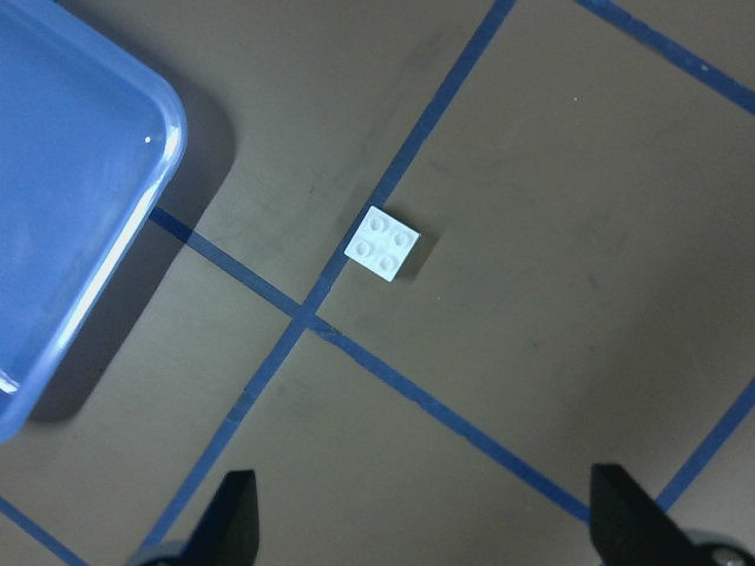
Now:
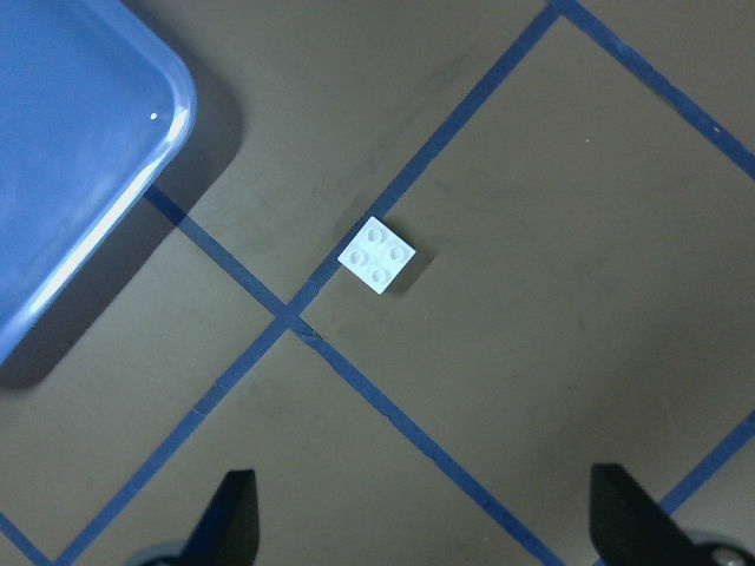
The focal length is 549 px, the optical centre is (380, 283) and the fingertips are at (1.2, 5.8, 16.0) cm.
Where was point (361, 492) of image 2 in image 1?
[400, 478]
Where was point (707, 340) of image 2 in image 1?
[723, 282]
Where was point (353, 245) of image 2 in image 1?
[357, 237]
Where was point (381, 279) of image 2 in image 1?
[389, 266]
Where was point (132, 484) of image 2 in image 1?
[179, 498]
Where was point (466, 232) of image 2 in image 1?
[467, 209]
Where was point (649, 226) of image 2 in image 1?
[649, 176]
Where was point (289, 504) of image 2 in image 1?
[331, 498]
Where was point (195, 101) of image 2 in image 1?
[184, 119]
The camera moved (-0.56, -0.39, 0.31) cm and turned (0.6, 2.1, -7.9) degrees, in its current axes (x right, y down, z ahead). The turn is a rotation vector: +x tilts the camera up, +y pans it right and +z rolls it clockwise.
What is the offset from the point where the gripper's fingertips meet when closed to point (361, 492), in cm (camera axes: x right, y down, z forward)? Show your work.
In image 1: (400, 478)
Lens distortion: small
Without the rotation = (400, 478) rotated by (-0.6, -2.1, 7.9) degrees = (352, 484)
Disparity in x = 352 - 361 = -9 px, too small to triangulate
Depth ≈ 33.4 cm
Right of the camera = (x - centre x) × depth / focal length = (361 - 380) × 33.4 / 549 = -1.2 cm
Down from the camera = (y - centre y) × depth / focal length = (492 - 283) × 33.4 / 549 = 12.7 cm
Offset = (right, down, depth) - fingertips = (-1.2, 12.7, 33.4) - (1.2, 5.8, 16.0) = (-2.4, 6.9, 17.4) cm
Between the fingers? no
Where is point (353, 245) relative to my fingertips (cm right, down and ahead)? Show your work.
In image 1: (357, 237)
Lens distortion: small
Without the rotation = (357, 237) rotated by (-0.6, -2.1, 7.9) degrees = (343, 239)
Disparity in x = 343 - 353 = -10 px
Pixels from centre = 343 - 380 = -37 px
Depth = (focal length × move right - pixels from centre × move ahead) / disparity = (549 × (-0.56) - (-37) × 0.31) / (-10) = (-307.44 - (-11.47)) / (-10) = -295.97 / (-10) = 29.6 cm
Right of the camera = (x - centre x) × depth / focal length = (353 - 380) × 29.6 / 549 = -1.5 cm
Down from the camera = (y - centre y) × depth / focal length = (245 - 283) × 29.6 / 549 = -2.0 cm
Offset = (right, down, depth) - fingertips = (-1.5, -2.0, 29.6) - (1.2, 5.8, 16.0) = (-2.7, -7.8, 13.6) cm
Between the fingers? no
